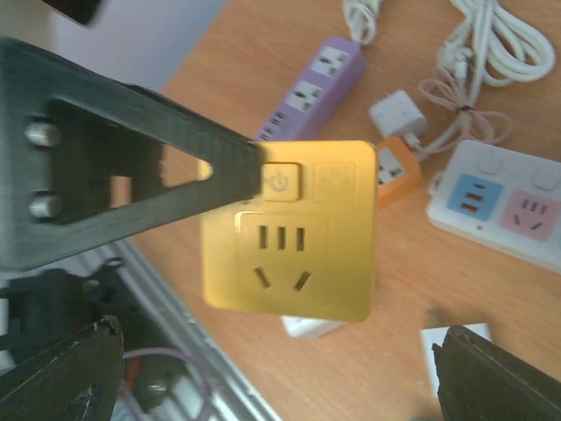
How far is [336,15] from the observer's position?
0.481m

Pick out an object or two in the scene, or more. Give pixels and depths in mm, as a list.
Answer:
- purple strip [313,93]: 418 mm
- orange cube [396,166]: 347 mm

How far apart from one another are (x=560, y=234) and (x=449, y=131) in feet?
0.430

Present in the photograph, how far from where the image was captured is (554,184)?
0.286m

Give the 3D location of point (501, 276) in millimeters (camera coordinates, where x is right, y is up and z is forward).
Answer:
(184, -55, 308)

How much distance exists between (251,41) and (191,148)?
479mm

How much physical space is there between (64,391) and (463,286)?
318mm

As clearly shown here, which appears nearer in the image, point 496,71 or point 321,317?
point 321,317

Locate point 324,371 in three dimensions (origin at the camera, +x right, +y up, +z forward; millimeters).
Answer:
(41, -150, 345)

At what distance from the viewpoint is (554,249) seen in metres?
0.273

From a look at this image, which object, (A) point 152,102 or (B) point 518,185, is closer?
(A) point 152,102

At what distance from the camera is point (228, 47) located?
0.554 meters

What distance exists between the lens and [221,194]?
0.118 metres

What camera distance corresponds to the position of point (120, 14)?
54.7 centimetres

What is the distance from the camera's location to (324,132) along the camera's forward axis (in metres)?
0.430

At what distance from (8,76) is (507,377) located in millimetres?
139

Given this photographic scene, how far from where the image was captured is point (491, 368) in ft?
0.239

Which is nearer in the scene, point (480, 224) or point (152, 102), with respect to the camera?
point (152, 102)
